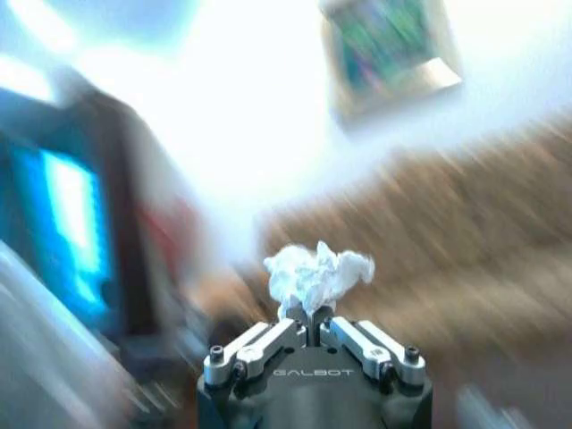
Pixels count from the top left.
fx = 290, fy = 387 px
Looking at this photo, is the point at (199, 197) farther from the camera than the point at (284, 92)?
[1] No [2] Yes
[2]
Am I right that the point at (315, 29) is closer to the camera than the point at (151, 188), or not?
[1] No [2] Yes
[2]
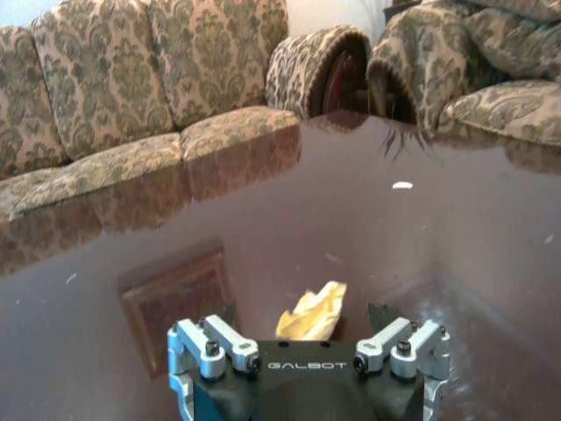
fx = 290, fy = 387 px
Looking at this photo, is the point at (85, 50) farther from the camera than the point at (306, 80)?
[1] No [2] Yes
[2]
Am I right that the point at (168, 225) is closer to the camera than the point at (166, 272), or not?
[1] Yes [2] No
[2]
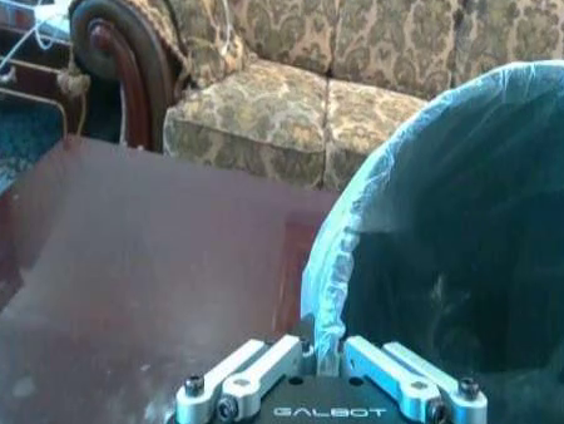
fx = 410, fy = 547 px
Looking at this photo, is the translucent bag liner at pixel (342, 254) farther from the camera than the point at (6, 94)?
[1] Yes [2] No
[2]
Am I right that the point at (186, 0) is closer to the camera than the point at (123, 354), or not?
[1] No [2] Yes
[1]
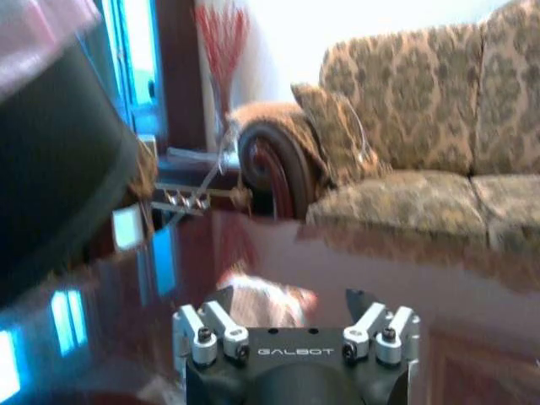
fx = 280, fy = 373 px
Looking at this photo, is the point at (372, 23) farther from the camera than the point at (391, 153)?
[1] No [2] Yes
[2]
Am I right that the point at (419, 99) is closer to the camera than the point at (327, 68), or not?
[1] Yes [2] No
[1]
